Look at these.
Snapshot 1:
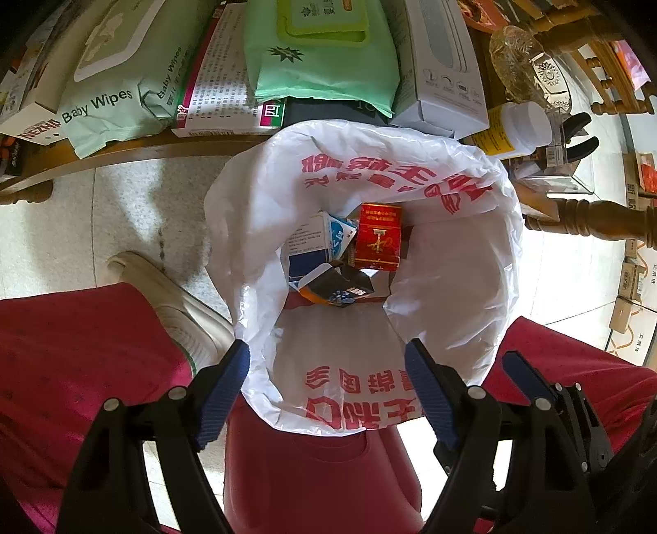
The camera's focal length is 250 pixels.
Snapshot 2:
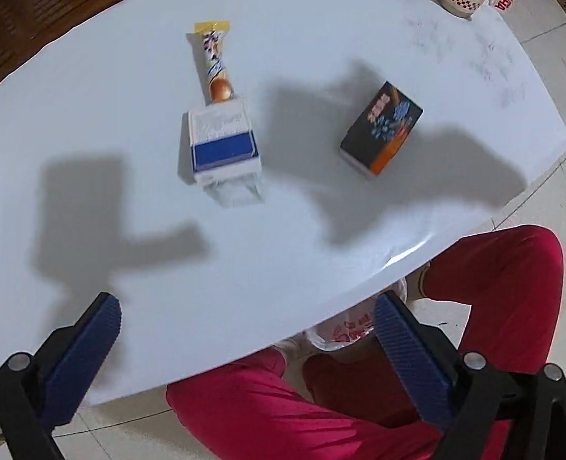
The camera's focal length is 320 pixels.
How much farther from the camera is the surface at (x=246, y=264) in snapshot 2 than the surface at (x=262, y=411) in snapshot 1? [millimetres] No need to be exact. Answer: 156 millimeters
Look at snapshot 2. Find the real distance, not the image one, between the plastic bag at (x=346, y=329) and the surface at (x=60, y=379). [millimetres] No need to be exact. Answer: 637 millimeters
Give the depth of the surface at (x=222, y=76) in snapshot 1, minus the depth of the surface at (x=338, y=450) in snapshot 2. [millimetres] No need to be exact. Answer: -216 millimeters
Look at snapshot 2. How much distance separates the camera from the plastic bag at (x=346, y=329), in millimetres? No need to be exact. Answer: 648 millimeters
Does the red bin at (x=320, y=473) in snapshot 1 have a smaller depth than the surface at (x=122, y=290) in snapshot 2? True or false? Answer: true
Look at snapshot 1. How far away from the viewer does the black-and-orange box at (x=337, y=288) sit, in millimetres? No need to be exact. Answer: 277 millimeters
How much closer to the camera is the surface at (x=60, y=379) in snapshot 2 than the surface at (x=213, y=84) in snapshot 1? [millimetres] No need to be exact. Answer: 69 millimeters
